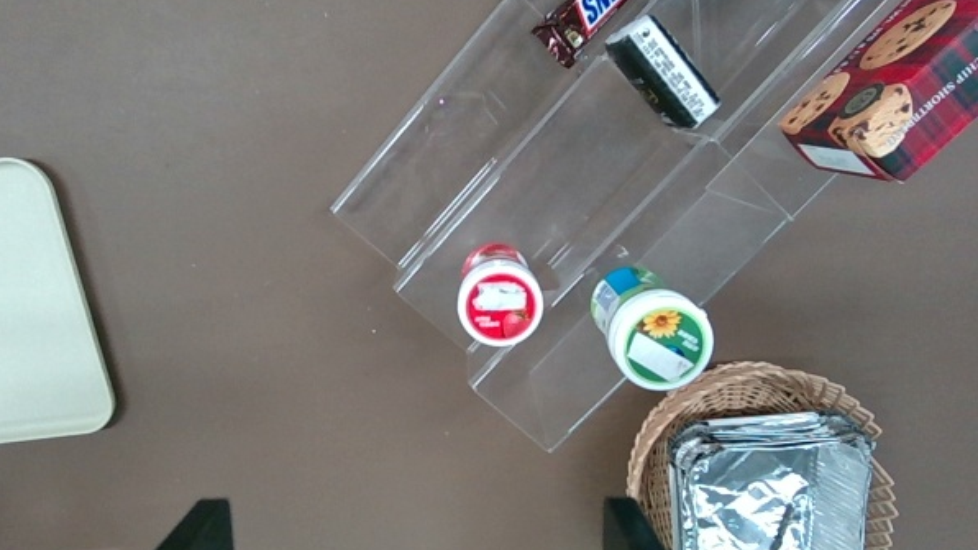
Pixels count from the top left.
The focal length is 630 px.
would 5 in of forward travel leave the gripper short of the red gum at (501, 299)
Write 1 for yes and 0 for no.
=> 1
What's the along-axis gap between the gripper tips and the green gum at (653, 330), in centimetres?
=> 19.1
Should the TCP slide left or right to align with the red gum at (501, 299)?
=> right
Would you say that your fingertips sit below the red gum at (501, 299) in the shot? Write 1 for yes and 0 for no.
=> 1
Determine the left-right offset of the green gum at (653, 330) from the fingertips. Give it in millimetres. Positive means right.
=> 114
